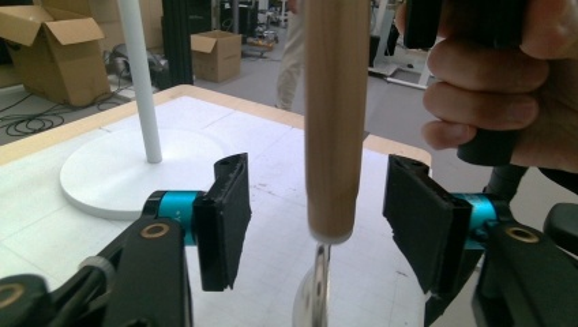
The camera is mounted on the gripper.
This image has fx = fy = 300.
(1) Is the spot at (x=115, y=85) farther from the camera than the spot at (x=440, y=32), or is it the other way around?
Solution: the spot at (x=115, y=85)
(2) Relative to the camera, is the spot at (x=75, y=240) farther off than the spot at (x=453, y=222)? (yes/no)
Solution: yes
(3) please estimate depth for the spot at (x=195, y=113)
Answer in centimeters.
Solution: 55.2 cm
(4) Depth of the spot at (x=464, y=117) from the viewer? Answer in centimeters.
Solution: 14.1 cm
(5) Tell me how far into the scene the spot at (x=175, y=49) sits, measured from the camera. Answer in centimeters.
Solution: 133.8 cm
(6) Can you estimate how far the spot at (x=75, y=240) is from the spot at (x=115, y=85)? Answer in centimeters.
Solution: 232.8 cm
